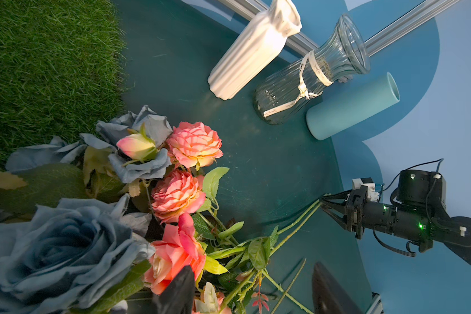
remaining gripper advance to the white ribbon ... 30.9 centimetres
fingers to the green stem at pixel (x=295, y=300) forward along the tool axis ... 15.2 centimetres
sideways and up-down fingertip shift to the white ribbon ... 9.8 centimetres right, 8.6 centimetres up
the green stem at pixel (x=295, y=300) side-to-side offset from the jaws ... 8.3 centimetres right
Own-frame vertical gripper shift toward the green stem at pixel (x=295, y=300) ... Down
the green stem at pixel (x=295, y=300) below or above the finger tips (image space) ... Below
